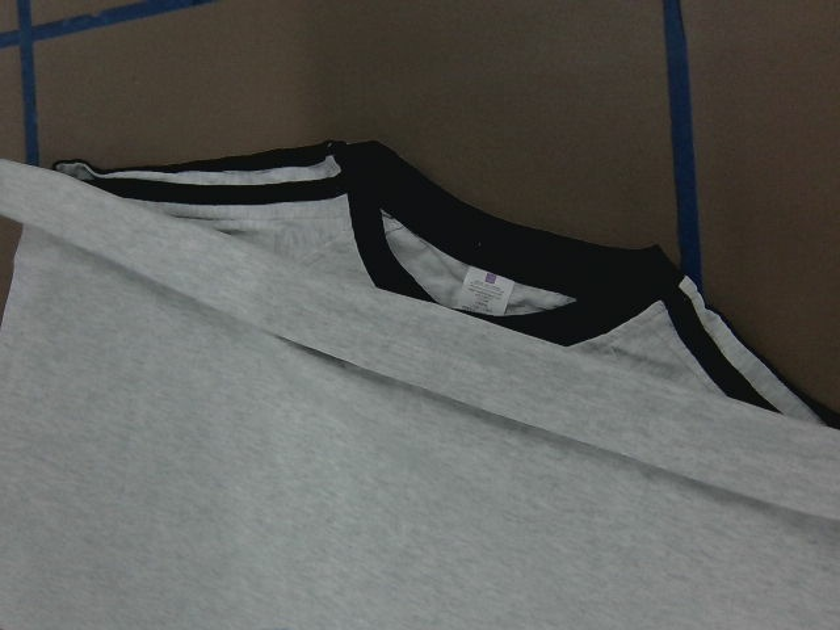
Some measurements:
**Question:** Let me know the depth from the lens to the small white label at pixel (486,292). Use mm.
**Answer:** 322 millimetres.

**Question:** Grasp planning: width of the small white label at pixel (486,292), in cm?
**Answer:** 2.4 centimetres.

